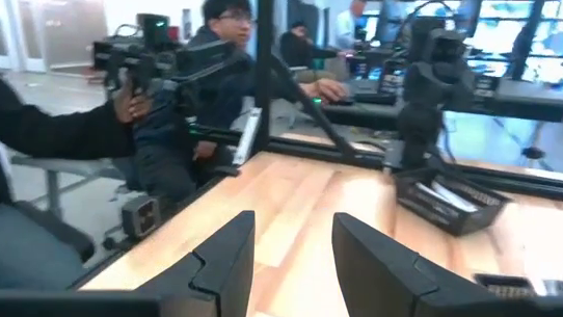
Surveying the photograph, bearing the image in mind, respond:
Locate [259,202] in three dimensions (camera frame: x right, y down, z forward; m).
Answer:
(-0.039, 0.075, 0.575)

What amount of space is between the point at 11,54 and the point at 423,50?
13.674ft

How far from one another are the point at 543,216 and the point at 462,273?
26.5 centimetres

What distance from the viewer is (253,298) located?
371 millimetres

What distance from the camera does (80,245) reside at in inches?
30.79

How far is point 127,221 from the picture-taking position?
0.452 meters

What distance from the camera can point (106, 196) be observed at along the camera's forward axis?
208.0cm

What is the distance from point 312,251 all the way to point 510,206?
39.9 centimetres

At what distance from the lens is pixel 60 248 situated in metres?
0.733

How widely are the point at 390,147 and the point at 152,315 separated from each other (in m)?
0.753

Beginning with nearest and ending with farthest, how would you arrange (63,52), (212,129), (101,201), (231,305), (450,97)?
1. (231,305)
2. (450,97)
3. (212,129)
4. (101,201)
5. (63,52)

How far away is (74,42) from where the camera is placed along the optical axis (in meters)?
3.463

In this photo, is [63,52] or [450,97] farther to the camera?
[63,52]

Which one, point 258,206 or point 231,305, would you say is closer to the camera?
point 231,305

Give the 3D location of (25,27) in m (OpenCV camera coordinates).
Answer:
(-2.599, -1.330, 3.314)

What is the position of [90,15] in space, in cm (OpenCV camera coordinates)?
(-197.7, -148.7, 342.1)

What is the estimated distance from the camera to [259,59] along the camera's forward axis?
779 mm

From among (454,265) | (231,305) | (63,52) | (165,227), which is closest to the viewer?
(231,305)

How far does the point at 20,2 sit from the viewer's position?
10.618 ft

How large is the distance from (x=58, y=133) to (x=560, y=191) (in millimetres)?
1053

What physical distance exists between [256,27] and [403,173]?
1.457 ft

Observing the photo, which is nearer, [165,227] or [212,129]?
[165,227]

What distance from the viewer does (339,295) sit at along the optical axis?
0.383m
